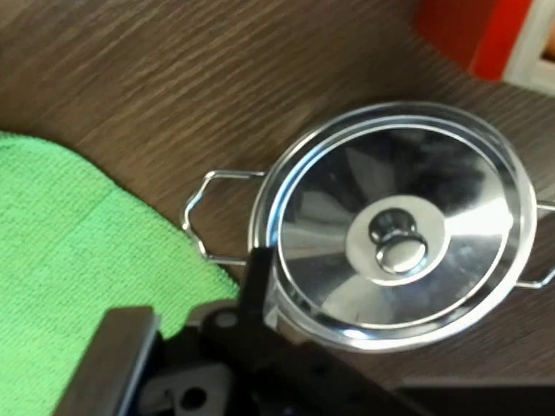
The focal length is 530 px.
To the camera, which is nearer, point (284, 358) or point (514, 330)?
point (284, 358)

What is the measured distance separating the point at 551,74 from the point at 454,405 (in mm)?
67

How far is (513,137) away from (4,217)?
20.0cm

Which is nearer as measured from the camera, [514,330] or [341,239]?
[341,239]

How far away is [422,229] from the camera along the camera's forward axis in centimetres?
19.5

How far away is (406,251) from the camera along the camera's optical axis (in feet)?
0.640

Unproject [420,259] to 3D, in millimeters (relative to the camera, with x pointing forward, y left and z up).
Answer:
(197, -54, -20)

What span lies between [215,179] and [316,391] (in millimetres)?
137

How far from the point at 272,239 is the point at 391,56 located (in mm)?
80

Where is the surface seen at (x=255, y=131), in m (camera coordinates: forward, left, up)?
(0.202, 0.008, 0.029)

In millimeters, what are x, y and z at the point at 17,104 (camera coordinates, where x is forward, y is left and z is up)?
(201, 92, 37)

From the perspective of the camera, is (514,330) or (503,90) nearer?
(503,90)

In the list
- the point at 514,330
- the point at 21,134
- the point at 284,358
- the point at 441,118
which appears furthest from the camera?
the point at 514,330

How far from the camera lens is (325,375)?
0.291ft

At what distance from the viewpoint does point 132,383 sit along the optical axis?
97 mm

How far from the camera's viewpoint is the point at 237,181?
212 mm

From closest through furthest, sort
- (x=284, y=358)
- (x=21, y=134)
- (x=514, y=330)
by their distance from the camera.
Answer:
(x=284, y=358) < (x=21, y=134) < (x=514, y=330)

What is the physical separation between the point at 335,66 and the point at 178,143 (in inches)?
2.58

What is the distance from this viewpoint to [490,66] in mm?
106

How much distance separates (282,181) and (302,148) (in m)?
0.014

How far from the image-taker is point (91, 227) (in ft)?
0.716

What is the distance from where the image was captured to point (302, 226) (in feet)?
0.649

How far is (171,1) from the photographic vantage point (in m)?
0.183
